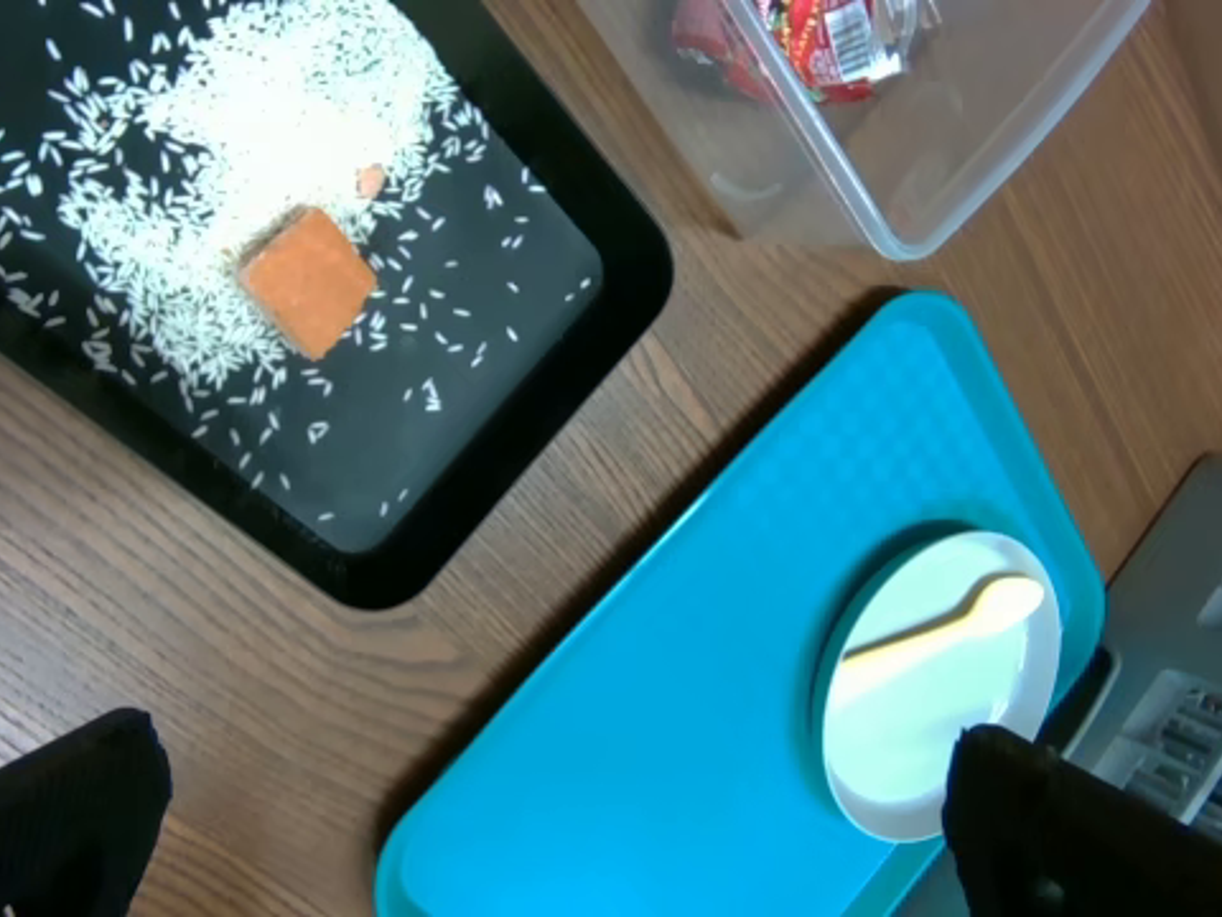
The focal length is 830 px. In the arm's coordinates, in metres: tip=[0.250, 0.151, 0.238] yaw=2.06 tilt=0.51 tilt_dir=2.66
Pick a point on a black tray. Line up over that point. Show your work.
Black tray: pixel (596, 271)
Spot straight below the gripper: (286, 442)
Error right in the image: about 0.129 m
Error up in the image: about 0.067 m
Image right, in the arm's axes = (cos(yaw), sin(yaw)) = (cos(2.06), sin(2.06)) = (-0.470, 0.883)
Image up, in the arm's axes = (-sin(yaw), cos(yaw)) = (-0.883, -0.470)
Move = error right * image right + error up * image up = 0.129 * (-0.470, 0.883) + 0.067 * (-0.883, -0.470) = (-0.120, 0.082) m
Target = tip + move = (0.250, 0.151) + (-0.120, 0.082) = (0.130, 0.233) m
Distance to move = sqrt((-0.120)^2 + 0.082^2) = 0.145 m
Lined up before moving (within 0.02 m)? 0.145 >= 0.02, so no
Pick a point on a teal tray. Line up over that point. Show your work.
Teal tray: pixel (632, 801)
Spot straight below the gripper: (286, 442)
Error right in the image: about 0.158 m
Error up in the image: about -0.191 m
Image right, in the arm's axes = (cos(yaw), sin(yaw)) = (cos(2.06), sin(2.06)) = (-0.470, 0.883)
Image up, in the arm's axes = (-sin(yaw), cos(yaw)) = (-0.883, -0.470)
Move = error right * image right + error up * image up = 0.158 * (-0.470, 0.883) + (-0.191) * (-0.883, -0.470) = (0.094, 0.229) m
Target = tip + move = (0.250, 0.151) + (0.094, 0.229) = (0.344, 0.380) m
Distance to move = sqrt(0.094^2 + 0.229^2) = 0.248 m
Lined up before moving (within 0.02 m)? 0.248 >= 0.02, so no
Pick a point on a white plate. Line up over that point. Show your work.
White plate: pixel (892, 724)
Spot straight below the gripper: (286, 442)
Error right in the image: about 0.326 m
Error up in the image: about -0.183 m
Image right, in the arm's axes = (cos(yaw), sin(yaw)) = (cos(2.06), sin(2.06)) = (-0.470, 0.883)
Image up, in the arm's axes = (-sin(yaw), cos(yaw)) = (-0.883, -0.470)
Move = error right * image right + error up * image up = 0.326 * (-0.470, 0.883) + (-0.183) * (-0.883, -0.470) = (0.008, 0.374) m
Target = tip + move = (0.250, 0.151) + (0.008, 0.374) = (0.258, 0.525) m
Distance to move = sqrt(0.008^2 + 0.374^2) = 0.374 m
Lined up before moving (within 0.02 m)? 0.374 >= 0.02, so no
